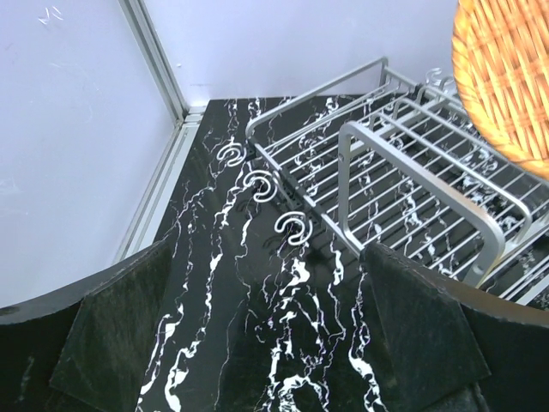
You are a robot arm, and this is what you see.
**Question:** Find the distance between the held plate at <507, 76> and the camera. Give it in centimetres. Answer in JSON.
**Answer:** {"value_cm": 19.9}

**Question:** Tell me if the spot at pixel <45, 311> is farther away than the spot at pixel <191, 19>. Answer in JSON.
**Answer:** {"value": false}

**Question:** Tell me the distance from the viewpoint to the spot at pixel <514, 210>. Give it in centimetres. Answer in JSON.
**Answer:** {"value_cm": 47.7}

